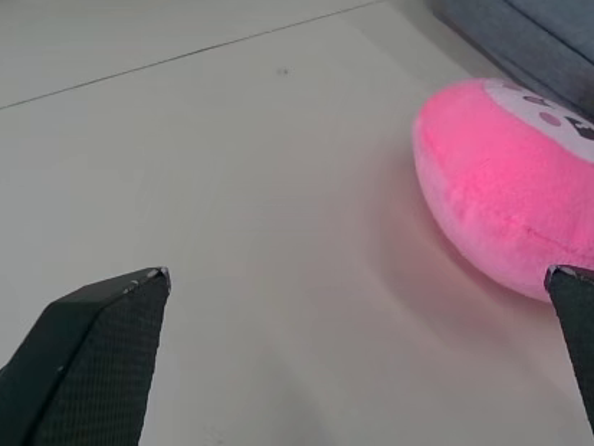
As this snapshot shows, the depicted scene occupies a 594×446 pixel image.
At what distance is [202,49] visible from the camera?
1.071ft

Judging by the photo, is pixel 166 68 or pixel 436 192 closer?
pixel 436 192

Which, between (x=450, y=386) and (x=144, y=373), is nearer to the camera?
(x=144, y=373)

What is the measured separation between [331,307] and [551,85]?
163mm

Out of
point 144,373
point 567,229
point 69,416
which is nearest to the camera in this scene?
point 69,416

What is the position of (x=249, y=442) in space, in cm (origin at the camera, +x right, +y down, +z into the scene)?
(-1.4, 6.4, 16.5)

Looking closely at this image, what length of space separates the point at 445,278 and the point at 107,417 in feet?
0.51

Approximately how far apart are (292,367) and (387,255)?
0.06 m

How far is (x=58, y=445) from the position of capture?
0.201ft

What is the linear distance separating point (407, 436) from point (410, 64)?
20.8cm

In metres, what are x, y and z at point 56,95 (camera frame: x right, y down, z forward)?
(-0.127, -0.067, 0.303)

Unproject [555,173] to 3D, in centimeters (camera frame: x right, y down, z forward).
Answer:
(8.4, -1.6, 18.1)

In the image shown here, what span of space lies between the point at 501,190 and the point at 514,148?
17 millimetres

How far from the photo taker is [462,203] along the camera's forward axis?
0.634ft

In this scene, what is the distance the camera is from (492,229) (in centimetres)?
18.6

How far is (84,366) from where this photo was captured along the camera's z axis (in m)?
0.07

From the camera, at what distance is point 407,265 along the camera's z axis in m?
0.21

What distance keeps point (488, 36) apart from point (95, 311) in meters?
0.29

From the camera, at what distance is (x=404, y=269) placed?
8.30 inches

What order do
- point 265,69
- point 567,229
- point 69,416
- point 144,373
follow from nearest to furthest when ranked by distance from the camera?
point 69,416 < point 144,373 < point 567,229 < point 265,69

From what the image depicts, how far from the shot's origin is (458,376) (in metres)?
0.18

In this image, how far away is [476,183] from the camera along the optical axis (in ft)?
0.62

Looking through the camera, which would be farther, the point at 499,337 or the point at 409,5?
the point at 409,5
